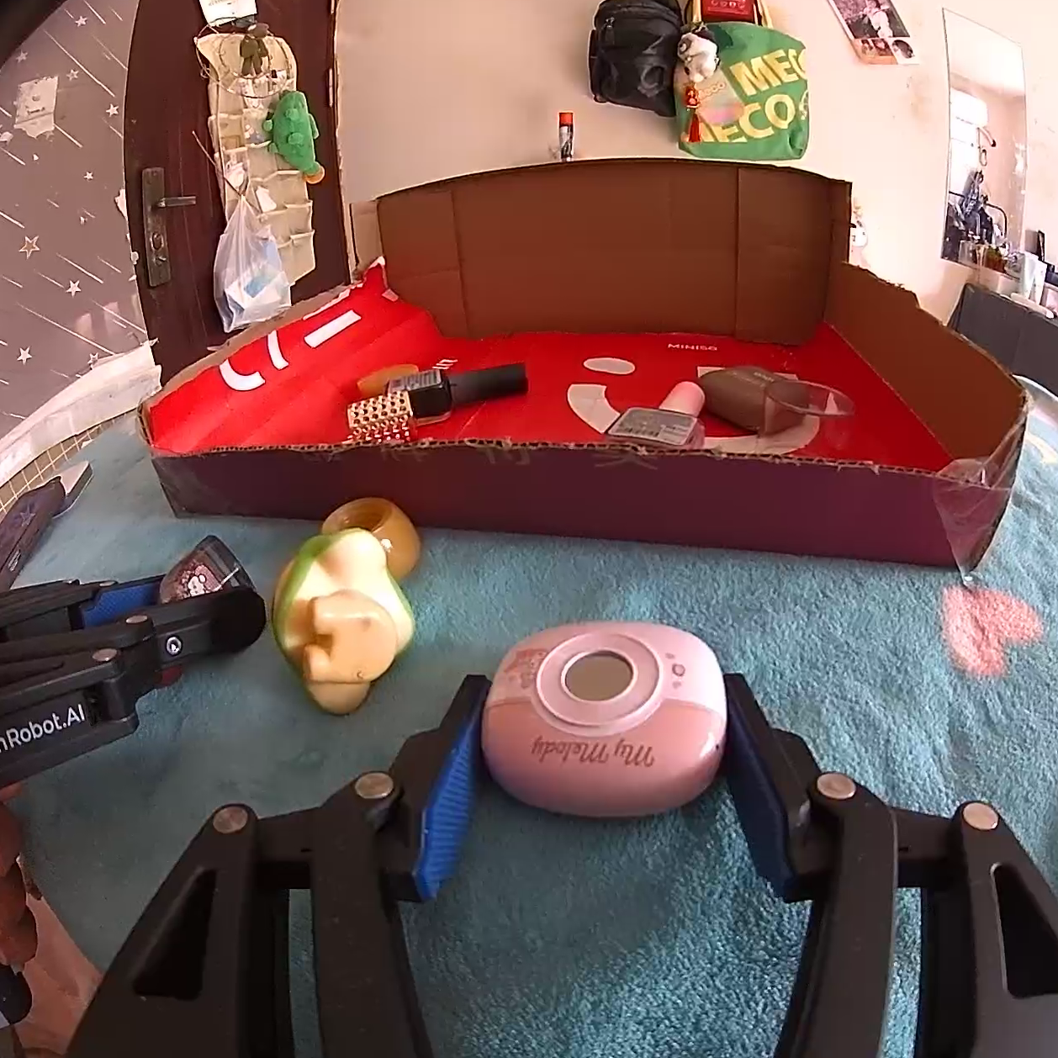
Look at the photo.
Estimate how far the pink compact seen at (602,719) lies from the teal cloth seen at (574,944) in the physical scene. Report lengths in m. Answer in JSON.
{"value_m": 0.045}

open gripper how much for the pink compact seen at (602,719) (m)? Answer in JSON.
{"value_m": 0.048}

